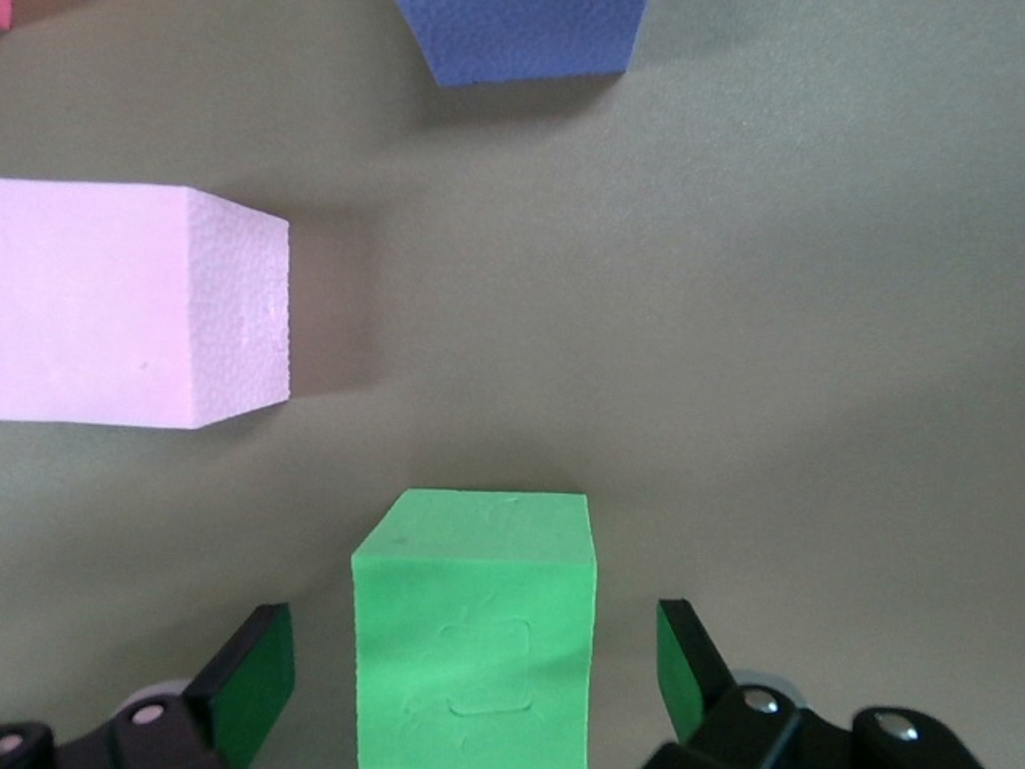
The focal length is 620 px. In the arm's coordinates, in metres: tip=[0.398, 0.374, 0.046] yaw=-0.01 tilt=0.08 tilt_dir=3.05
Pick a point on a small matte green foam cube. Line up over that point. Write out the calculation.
Small matte green foam cube: at (476, 627)
Where the gripper would land: (475, 612)
Gap right in the image ≈ 0.001 m
Gap up in the image ≈ 0.001 m
Image right, in the arm's axes = (cos(yaw), sin(yaw)) = (cos(-0.01), sin(-0.01)) = (1.000, -0.010)
Image up, in the arm's axes = (-sin(yaw), cos(yaw)) = (0.010, 1.000)
Move = gap right · image right + gap up · image up = 0.001 · (1.000, -0.010) + 0.001 · (0.010, 1.000) = (0.001, 0.001) m
New position = tip + move = (0.398, 0.374) + (0.001, 0.001) = (0.399, 0.375) m
Distance to move = √(0.001² + 0.001²) = 0.001 m
Already lined up (within 0.02 m)? 0.001 < 0.02, so yes
